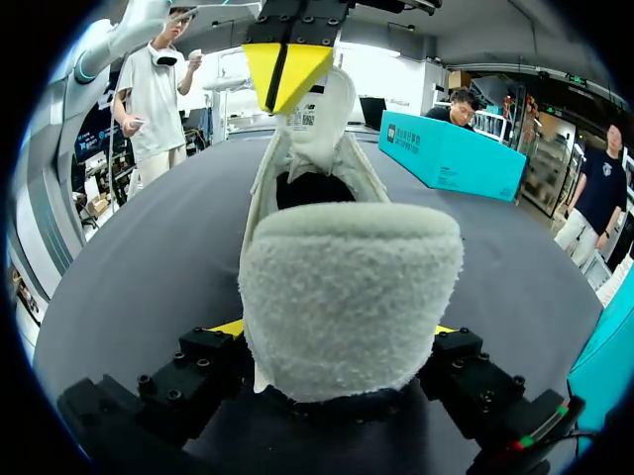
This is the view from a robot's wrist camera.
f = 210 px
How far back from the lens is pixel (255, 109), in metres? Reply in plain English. It's 3.3 m away.
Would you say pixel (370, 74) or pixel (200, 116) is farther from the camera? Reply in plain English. I think pixel (370, 74).
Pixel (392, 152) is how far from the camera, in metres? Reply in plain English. Its depth is about 0.5 m.
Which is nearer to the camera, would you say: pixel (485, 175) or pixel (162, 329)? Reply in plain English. Pixel (162, 329) is closest.
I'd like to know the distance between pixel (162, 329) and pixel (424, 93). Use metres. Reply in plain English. They're about 5.3 m apart.
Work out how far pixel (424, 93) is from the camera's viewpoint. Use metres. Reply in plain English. Looks like 3.4 m.
